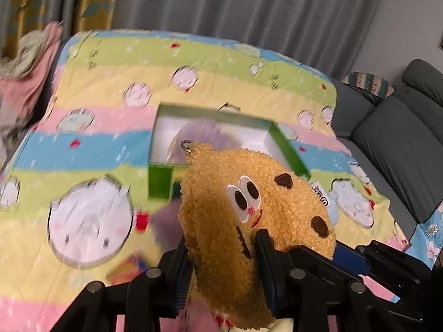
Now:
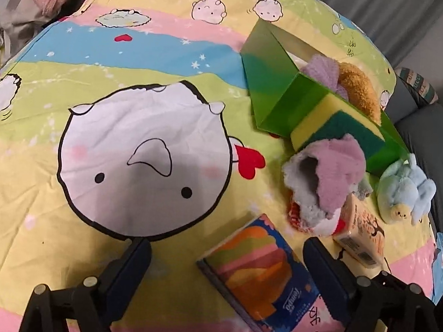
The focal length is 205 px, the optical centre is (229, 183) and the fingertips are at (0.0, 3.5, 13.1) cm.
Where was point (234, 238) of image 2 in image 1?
[120, 263]
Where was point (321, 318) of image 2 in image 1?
[190, 319]
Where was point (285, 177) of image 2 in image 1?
[153, 229]
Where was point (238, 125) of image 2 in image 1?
[140, 196]
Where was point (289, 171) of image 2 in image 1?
[154, 225]
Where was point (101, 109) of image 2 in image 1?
[65, 202]
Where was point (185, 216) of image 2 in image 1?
[105, 255]
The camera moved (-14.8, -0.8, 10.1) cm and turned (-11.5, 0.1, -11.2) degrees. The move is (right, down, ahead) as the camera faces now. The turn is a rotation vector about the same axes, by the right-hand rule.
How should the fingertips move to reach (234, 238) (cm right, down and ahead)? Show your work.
Same point in image 1: (120, 263)
Lens distortion: too large to triangulate
Depth ≈ 11.8 cm
Right of the camera = (x - centre x) * depth / focal length = (234 - 229) * 11.8 / 205 = 0.3 cm
Down from the camera = (y - centre y) * depth / focal length = (238 - 183) * 11.8 / 205 = 3.2 cm
From the fingertips = (right, down, depth) - fingertips = (0.3, 3.2, 11.8) - (0.0, 3.5, 13.1) = (0.3, -0.3, -1.3) cm
If I closed now, would that point be between the fingertips? yes
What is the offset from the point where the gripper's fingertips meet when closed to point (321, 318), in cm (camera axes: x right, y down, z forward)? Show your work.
Same point in image 1: (190, 319)
Lens distortion: too large to triangulate
Depth ≈ 12.8 cm
Right of the camera ≈ 7.5 cm
Down from the camera ≈ 11.1 cm
From the fingertips = (right, down, depth) - fingertips = (7.5, 11.1, 12.8) - (0.0, 3.5, 13.1) = (7.5, 7.6, -0.3) cm
If I closed now, would that point be between the fingertips? no
